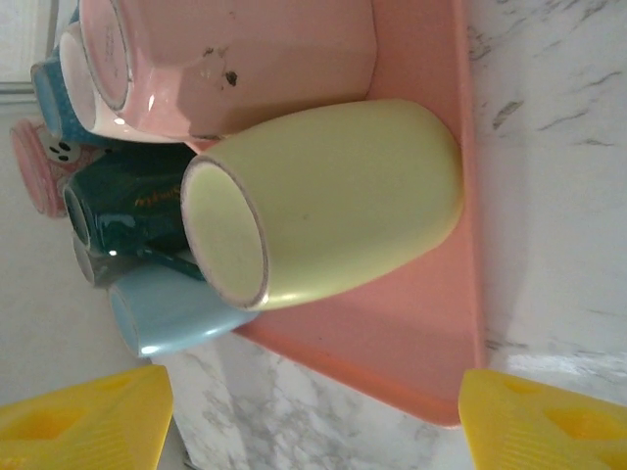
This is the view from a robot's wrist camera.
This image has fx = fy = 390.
gap fingertips the green mug near (x=312, y=203)	6.0 centimeters
the light blue mug near (x=167, y=310) lateral side	left
the pink mug near (x=194, y=69) left-right offset	4.4 centimeters left
vertical aim offset for the pink mug near (x=194, y=69), gripper frame	7.0 centimeters up
the pink tray near (x=399, y=338) L/R	right
